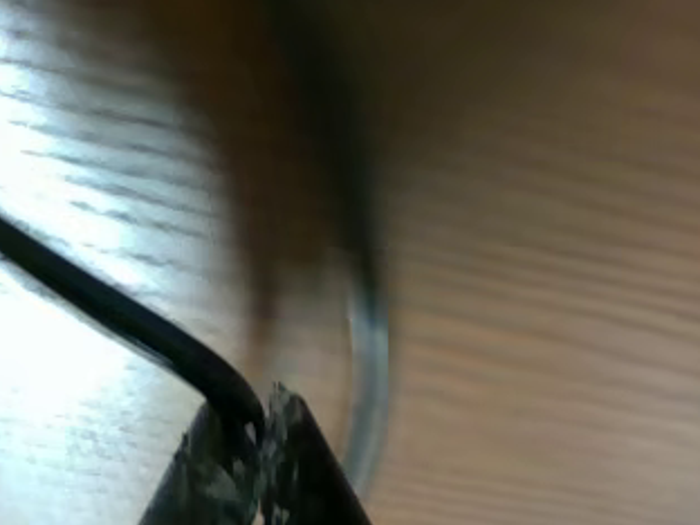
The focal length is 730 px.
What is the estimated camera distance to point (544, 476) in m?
0.150

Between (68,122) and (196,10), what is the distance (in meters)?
0.022

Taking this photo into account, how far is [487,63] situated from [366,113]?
17 millimetres

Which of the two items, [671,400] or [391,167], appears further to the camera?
[671,400]

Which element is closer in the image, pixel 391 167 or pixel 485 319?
pixel 391 167

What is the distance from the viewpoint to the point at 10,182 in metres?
0.093

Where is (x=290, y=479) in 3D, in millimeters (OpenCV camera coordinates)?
(-6, 22, 75)

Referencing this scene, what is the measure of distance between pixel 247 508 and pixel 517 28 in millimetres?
66

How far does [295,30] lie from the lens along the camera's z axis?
0.292 ft

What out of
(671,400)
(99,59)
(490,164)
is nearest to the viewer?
(99,59)

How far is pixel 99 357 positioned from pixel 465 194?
6.2cm

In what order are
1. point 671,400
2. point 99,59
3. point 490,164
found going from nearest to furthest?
point 99,59
point 490,164
point 671,400

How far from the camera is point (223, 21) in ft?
0.284

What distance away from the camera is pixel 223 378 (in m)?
0.120

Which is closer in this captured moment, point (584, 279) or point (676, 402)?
point (584, 279)

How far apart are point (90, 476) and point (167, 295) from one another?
0.144 feet

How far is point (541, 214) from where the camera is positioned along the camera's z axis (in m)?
0.113

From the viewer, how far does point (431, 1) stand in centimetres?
9.1

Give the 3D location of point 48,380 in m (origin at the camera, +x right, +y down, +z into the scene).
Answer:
(-0.049, 0.019, 0.114)

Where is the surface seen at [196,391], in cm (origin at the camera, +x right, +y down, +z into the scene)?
(-2.6, 2.2, 12.1)

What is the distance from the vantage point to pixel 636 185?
11.3 centimetres

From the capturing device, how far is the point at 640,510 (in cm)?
16.2

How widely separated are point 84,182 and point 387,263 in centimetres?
4.6
